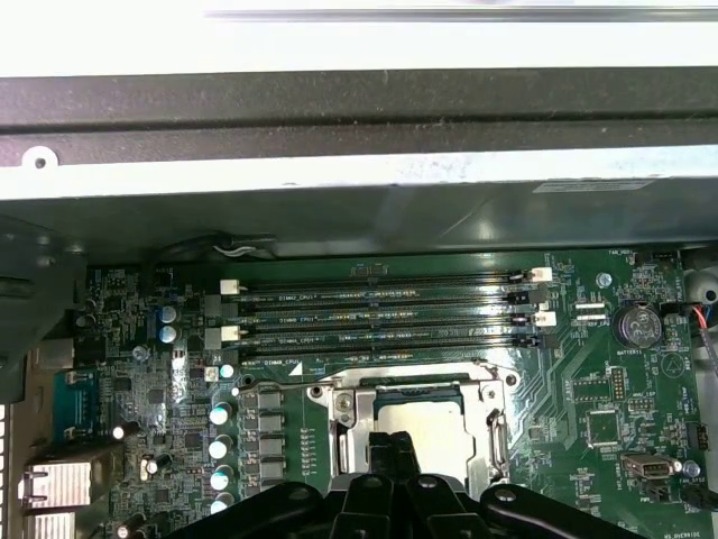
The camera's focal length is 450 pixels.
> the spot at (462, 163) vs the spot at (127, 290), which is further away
It's the spot at (127, 290).
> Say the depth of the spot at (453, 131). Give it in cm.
Close to 7.0cm.
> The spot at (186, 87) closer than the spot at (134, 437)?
Yes
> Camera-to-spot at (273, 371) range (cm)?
21.1cm or so.
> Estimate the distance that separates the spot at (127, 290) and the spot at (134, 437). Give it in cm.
Somewhere around 6.9cm.
